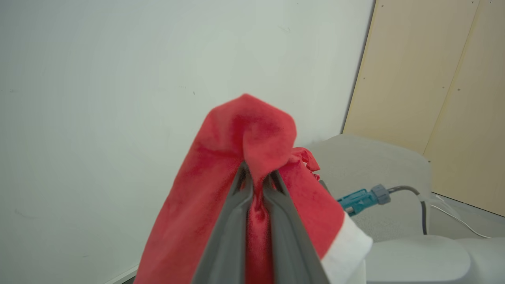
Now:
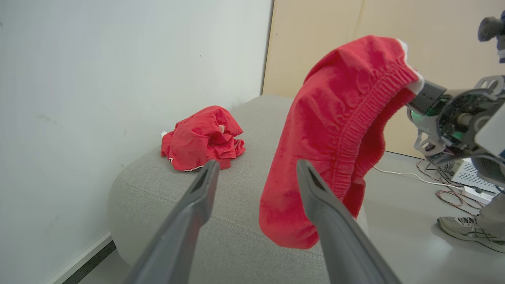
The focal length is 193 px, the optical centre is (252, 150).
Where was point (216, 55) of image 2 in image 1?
[304, 101]
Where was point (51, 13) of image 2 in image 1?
[213, 88]
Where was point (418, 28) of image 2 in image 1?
out of view
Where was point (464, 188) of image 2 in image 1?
out of view
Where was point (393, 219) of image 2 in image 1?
out of view
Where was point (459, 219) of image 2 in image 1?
out of view
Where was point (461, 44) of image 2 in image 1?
out of view
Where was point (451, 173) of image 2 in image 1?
out of view
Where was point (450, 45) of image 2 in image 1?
out of view
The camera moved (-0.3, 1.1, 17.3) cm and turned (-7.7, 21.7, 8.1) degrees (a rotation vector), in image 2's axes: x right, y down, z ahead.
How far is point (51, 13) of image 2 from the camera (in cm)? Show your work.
Same point in image 1: (213, 88)
Lens distortion: too large to triangulate
Estimated depth ≈ 32.1 cm
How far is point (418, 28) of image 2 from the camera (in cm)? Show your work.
Same point in image 1: out of view, so can't triangulate
Estimated depth ≈ 109.1 cm
